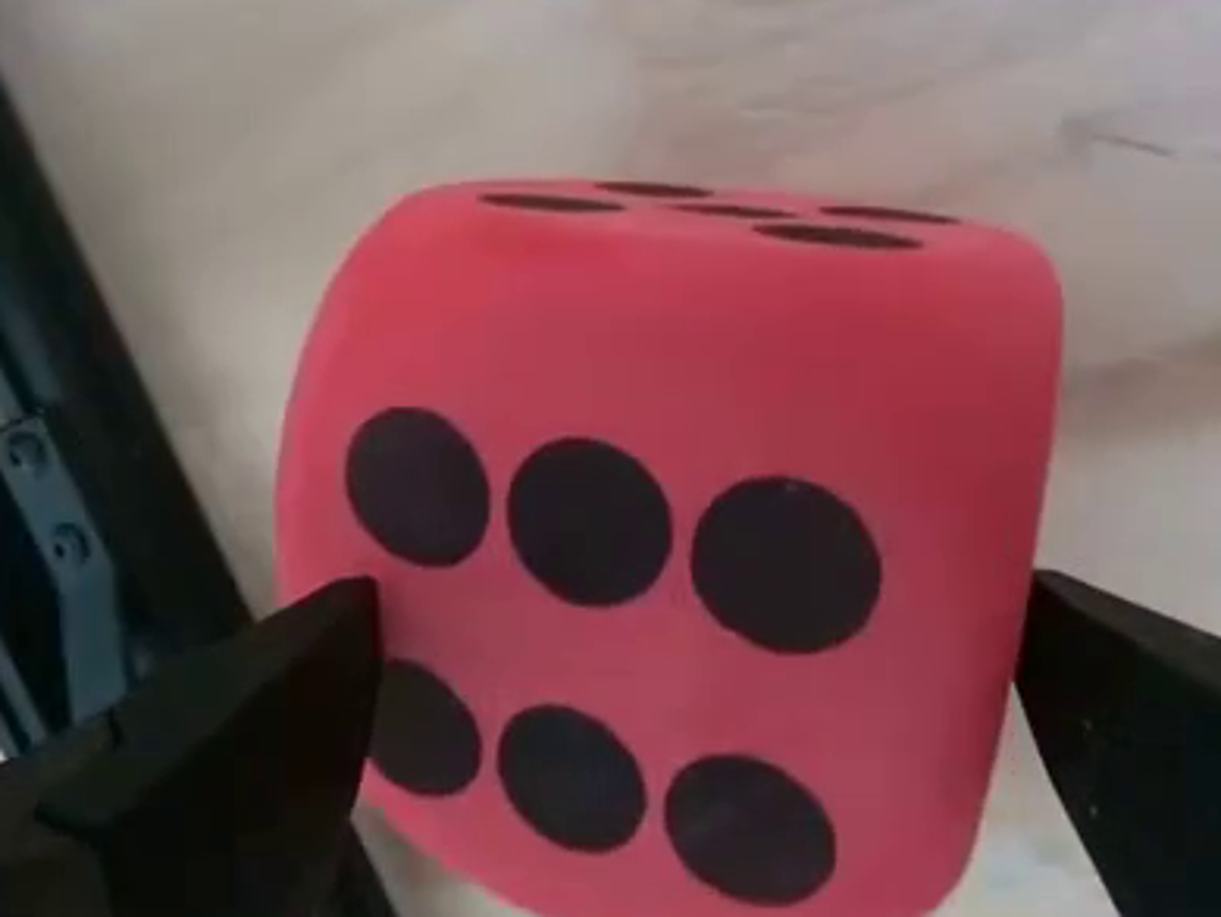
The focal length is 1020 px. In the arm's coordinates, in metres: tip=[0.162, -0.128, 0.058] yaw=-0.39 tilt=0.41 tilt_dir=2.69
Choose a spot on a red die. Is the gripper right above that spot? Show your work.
Red die: at (662, 561)
Where the gripper would land: (687, 607)
Offset right in the picture ~ 0.001 m
Offset up in the picture ~ 0.010 m
Picture right, in the arm's axes = (cos(yaw), sin(yaw)) = (cos(-0.39), sin(-0.39)) = (0.925, -0.380)
Picture up, in the arm's axes = (-sin(yaw), cos(yaw)) = (0.380, 0.925)
Move = offset right * picture right + offset up * picture up = 0.001 * (0.925, -0.380) + 0.010 * (0.380, 0.925) = (0.005, 0.009) m
New position = tip + move = (0.162, -0.128) + (0.005, 0.009) = (0.167, -0.119) m
Distance to move = sqrt(0.005**2 + 0.009**2) = 0.010 m
Lined up (within 0.02 m)? 0.010 < 0.02, so yes
